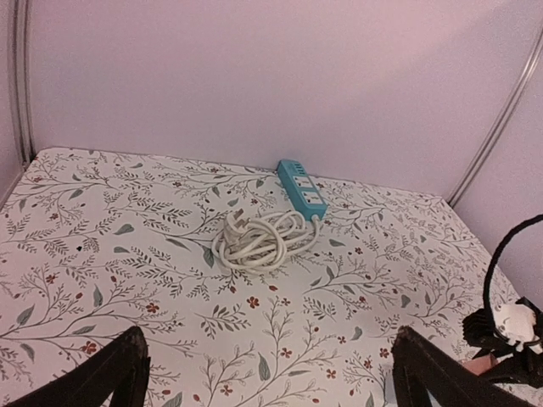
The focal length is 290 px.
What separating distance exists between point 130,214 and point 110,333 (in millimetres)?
195

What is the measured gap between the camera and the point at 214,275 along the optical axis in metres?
0.375

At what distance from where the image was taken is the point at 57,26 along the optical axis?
33.7 centimetres

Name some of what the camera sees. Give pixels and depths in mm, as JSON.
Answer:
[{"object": "table", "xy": [85, 212], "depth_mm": 381}]

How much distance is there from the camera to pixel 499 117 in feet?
2.213

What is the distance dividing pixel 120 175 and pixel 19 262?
24.2 cm

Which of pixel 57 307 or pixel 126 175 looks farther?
pixel 126 175

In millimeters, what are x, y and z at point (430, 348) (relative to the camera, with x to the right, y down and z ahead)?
(51, 47, 73)

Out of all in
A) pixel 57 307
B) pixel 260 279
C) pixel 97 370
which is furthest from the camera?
pixel 260 279

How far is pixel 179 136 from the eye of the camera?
538mm

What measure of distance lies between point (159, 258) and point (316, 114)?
15.98 inches

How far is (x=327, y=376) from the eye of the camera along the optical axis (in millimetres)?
299

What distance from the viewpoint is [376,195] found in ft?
2.274

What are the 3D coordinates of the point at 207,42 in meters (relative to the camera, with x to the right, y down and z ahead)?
(-0.104, -0.264, 0.435)

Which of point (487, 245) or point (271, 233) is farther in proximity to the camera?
point (487, 245)

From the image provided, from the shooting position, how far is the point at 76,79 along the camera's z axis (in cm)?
40.8

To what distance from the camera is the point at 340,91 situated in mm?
546

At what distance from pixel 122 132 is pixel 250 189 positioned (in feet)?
0.905
